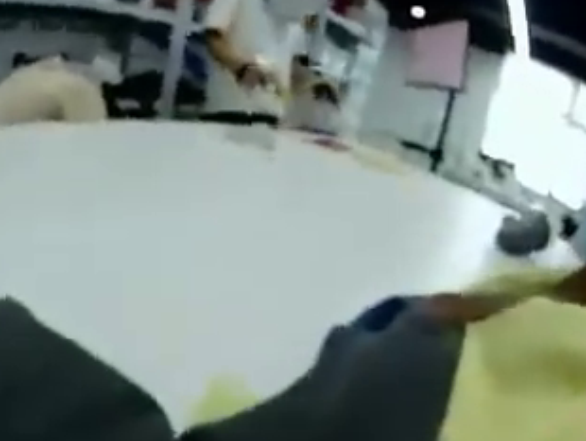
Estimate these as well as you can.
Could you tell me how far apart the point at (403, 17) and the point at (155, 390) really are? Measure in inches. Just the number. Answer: 238.7
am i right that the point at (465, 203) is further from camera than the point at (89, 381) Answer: Yes
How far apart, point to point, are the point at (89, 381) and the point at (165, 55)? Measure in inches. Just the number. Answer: 126.2
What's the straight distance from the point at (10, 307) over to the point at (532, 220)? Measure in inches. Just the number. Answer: 33.0
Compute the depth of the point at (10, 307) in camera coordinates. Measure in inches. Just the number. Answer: 7.0
